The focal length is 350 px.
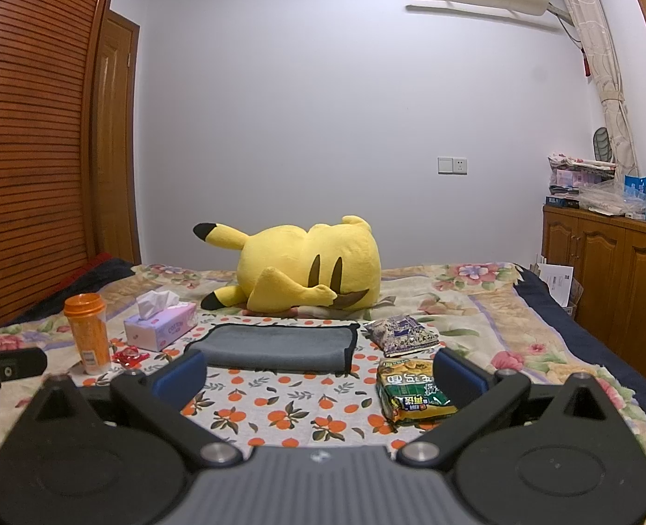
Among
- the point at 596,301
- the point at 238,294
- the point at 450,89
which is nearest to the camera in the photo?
the point at 238,294

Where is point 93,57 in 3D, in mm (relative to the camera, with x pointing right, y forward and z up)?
(-862, 904, 778)

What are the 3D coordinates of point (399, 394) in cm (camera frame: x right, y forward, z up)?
(10.1, 42.1, -17.3)

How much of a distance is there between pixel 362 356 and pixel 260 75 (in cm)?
183.0

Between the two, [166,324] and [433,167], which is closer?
[166,324]

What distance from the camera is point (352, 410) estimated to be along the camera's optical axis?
444mm

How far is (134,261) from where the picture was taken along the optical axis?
2.062m

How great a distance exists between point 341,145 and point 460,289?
1.169 metres

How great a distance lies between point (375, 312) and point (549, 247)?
1458 mm

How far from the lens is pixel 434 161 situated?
5.935 feet

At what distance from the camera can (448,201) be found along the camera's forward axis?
6.045ft

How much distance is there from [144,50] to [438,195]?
7.308 ft

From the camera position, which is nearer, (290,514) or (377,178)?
(290,514)

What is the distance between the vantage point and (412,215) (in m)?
1.887

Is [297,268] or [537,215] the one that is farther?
[537,215]

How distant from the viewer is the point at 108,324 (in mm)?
734

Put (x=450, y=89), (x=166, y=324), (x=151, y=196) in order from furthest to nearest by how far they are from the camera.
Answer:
(x=151, y=196) → (x=450, y=89) → (x=166, y=324)

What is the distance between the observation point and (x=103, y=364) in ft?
1.679

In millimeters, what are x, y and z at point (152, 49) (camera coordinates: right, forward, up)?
(-1195, 1856, 1501)

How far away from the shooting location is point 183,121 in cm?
194.1

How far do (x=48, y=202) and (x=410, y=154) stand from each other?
1.737 metres

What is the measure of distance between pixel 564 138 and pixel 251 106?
1.926m

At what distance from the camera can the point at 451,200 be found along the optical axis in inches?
72.35
